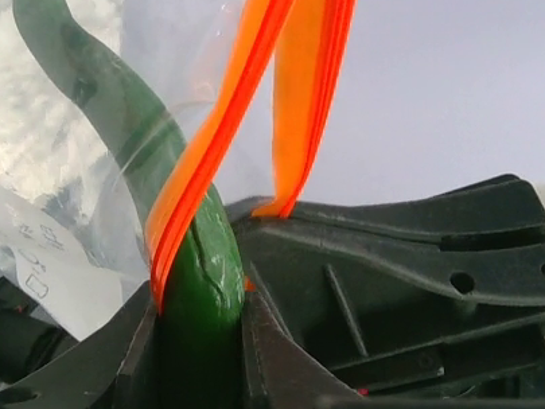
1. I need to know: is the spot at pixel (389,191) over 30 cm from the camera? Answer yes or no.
Yes.
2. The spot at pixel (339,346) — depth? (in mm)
195 mm.
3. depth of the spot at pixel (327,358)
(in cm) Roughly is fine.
19 cm.
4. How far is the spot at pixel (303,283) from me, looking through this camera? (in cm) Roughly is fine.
17 cm.
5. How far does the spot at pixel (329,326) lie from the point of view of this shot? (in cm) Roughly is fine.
19 cm.
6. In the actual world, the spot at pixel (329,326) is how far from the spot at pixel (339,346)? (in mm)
9 mm.
